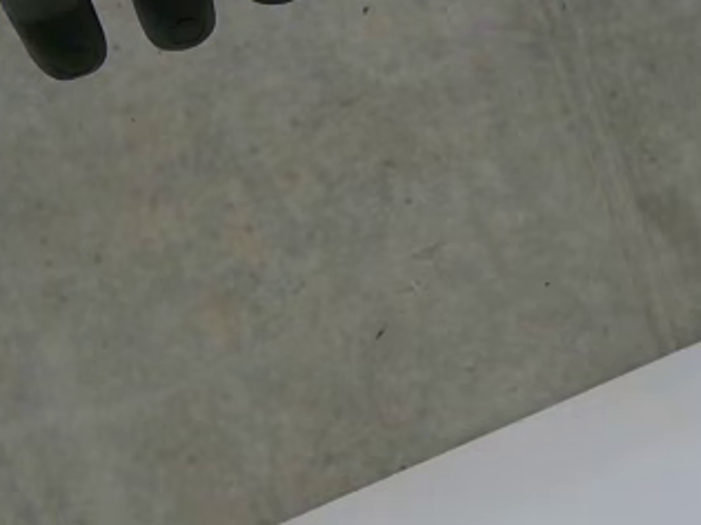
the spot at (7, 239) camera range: 609 millimetres
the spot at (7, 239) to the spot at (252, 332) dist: 171 millimetres
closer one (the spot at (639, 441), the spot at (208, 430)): the spot at (639, 441)
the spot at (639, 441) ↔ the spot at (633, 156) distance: 241 millimetres
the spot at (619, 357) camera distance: 651 millimetres
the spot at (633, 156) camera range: 652 millimetres
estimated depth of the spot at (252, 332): 625 millimetres
